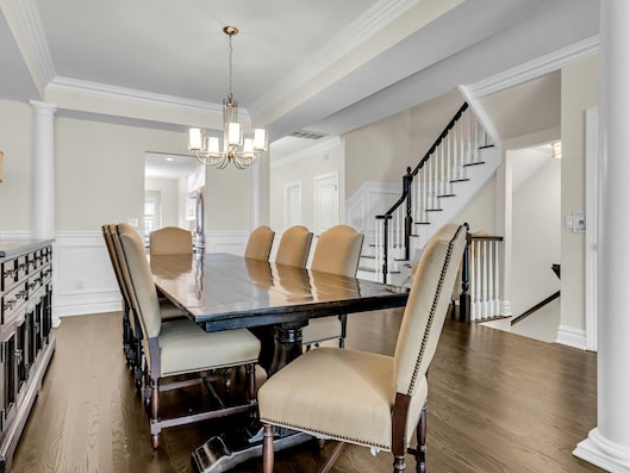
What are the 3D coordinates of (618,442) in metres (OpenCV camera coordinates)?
(1.27, 0.86, 1.65)

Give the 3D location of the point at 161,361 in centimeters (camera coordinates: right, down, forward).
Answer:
(-68, 55, 171)

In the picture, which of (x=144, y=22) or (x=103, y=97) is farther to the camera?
(x=103, y=97)

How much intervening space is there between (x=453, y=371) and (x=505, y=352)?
2.39 ft

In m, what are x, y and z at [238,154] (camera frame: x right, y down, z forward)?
(-0.73, -0.78, 3.69)

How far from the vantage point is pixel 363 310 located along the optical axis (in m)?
1.64

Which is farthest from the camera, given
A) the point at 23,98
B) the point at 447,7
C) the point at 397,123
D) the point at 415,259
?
the point at 397,123

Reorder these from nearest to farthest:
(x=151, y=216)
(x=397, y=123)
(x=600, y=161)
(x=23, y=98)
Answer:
(x=600, y=161) → (x=23, y=98) → (x=397, y=123) → (x=151, y=216)

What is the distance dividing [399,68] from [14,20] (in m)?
2.86

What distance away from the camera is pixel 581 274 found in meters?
3.32

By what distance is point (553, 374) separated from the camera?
2700 mm

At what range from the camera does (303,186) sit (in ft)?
27.7

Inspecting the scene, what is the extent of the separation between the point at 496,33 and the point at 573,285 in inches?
85.7

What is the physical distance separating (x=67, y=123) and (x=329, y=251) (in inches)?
152

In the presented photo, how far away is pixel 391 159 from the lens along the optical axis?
678 cm

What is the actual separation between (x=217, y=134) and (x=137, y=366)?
11.7 ft

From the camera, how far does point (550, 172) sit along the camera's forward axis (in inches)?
217

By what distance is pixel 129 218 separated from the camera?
16.0 ft

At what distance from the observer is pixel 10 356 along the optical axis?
1740mm

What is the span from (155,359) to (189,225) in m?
8.64

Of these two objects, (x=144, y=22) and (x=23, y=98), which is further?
(x=23, y=98)

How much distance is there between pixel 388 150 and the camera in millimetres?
6770

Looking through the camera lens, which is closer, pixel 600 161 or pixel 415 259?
pixel 600 161
